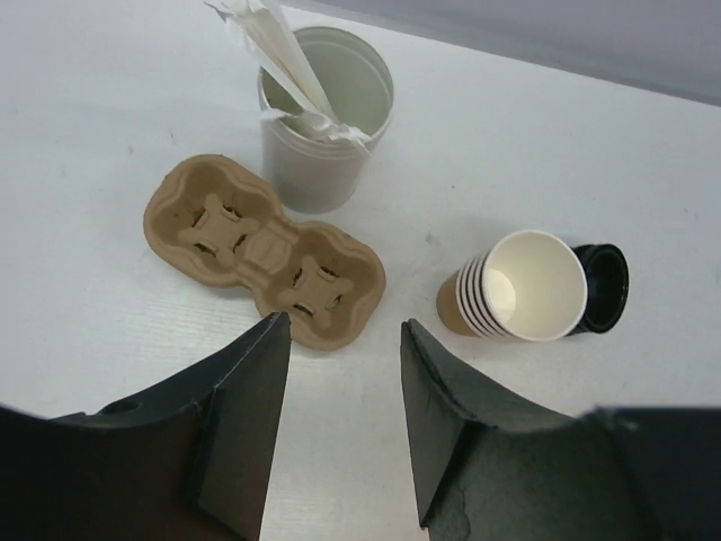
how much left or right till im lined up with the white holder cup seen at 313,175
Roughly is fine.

Approximately 4cm to the left.

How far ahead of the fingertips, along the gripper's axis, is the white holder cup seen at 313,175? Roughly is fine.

It's 22cm.

